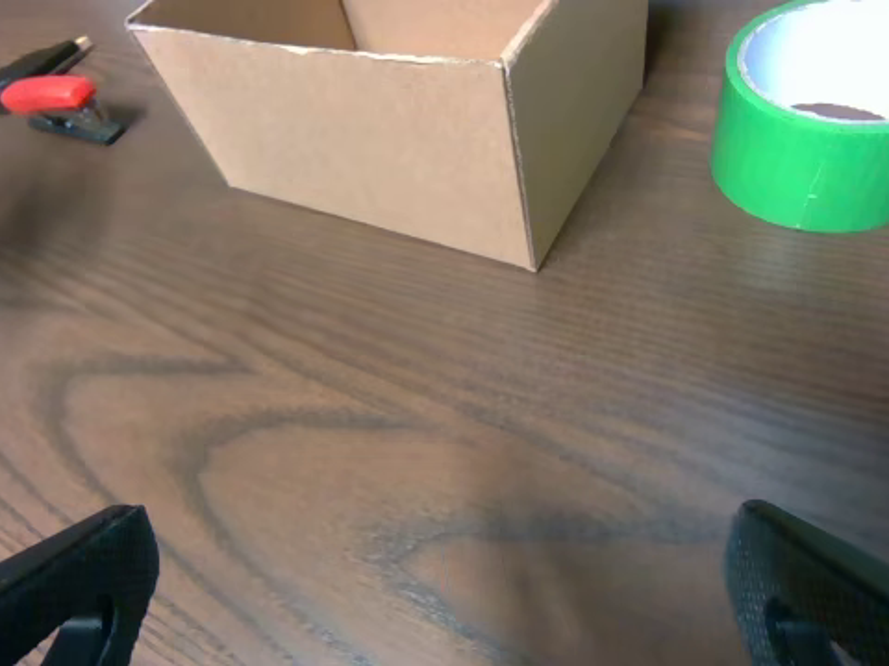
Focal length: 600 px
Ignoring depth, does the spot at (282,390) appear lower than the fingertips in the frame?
no
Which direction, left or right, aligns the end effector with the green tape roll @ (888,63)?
right
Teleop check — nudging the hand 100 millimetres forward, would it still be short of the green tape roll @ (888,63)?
yes
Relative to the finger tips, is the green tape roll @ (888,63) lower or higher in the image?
higher
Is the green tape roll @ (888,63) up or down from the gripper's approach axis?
up
